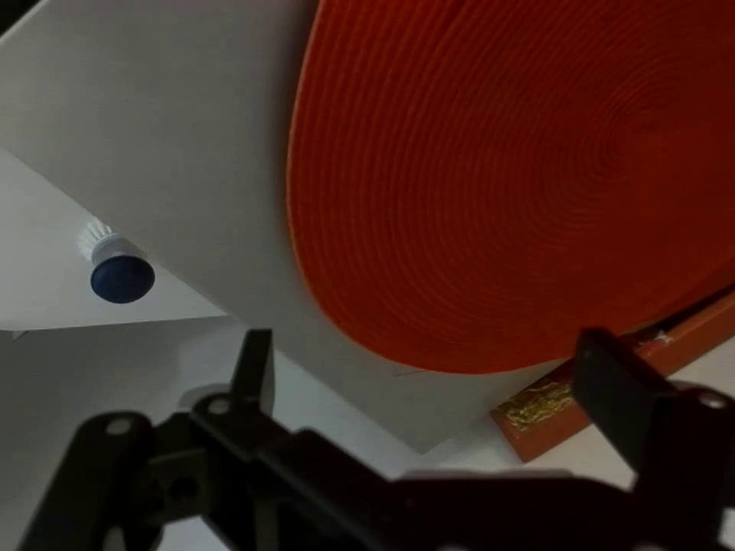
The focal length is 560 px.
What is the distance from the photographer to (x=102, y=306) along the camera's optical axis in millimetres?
610

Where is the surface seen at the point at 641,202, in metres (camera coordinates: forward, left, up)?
(0.349, -0.162, 0.043)

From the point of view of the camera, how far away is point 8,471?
71.2 cm

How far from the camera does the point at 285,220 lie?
26.4 centimetres

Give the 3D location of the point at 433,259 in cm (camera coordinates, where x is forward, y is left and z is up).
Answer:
(30.9, -3.5, 0.8)

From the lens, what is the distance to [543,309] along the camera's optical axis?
1.250ft

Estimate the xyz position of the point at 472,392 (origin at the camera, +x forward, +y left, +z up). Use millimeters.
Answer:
(450, -81, -93)

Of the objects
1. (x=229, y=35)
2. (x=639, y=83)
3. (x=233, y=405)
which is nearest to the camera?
(x=233, y=405)

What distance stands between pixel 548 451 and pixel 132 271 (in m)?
0.417

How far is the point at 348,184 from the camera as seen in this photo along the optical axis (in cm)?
25.3

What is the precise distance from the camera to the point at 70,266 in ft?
1.846

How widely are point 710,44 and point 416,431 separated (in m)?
0.316

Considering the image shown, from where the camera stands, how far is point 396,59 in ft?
0.722

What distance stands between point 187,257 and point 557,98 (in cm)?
18.6

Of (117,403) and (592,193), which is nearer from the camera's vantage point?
(592,193)

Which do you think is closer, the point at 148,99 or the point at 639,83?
the point at 148,99

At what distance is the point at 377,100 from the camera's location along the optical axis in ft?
0.757

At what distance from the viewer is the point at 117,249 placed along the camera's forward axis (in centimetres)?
52.6

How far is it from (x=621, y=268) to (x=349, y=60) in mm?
258

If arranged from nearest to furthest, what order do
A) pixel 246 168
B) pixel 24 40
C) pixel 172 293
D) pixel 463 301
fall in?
pixel 24 40 → pixel 246 168 → pixel 463 301 → pixel 172 293

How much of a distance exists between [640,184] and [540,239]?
0.065 meters

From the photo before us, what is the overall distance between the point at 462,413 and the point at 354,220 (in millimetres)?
257
